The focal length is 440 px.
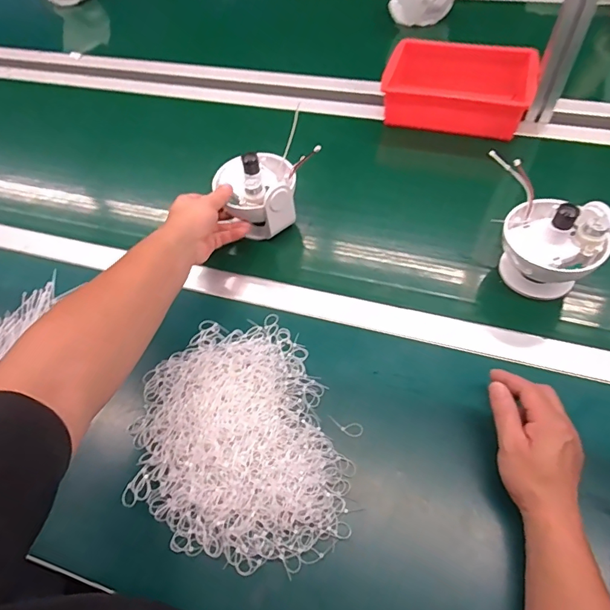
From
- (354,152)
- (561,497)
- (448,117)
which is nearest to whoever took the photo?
(561,497)

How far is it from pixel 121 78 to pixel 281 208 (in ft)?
2.195

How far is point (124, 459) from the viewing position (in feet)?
1.604

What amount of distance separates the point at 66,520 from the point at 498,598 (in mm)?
422

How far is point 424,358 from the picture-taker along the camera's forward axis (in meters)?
0.533

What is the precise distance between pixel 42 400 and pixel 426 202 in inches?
28.73

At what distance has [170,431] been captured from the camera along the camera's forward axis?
48.4 cm

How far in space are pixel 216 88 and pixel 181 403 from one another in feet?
2.516

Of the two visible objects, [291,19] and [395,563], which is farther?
[291,19]

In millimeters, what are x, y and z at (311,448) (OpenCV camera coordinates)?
(7, 152, 466)

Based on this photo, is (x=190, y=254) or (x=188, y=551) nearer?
(x=188, y=551)

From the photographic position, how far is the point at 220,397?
48.5 cm

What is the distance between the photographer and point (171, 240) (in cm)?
51.1

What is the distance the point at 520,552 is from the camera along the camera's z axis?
0.399 m

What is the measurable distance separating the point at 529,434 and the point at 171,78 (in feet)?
3.317

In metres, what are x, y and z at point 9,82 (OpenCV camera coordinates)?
(-0.636, -0.479, 0.947)

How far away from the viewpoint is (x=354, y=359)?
1.760ft

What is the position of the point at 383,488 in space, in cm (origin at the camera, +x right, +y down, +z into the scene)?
(8.1, 19.0, 45.3)

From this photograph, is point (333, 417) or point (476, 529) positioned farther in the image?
point (333, 417)

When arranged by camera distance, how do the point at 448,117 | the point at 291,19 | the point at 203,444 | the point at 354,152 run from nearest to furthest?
the point at 203,444 → the point at 448,117 → the point at 354,152 → the point at 291,19

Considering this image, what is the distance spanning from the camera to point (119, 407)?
0.524 m

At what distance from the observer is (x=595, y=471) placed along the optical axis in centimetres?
45.9

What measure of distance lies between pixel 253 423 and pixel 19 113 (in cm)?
90.5
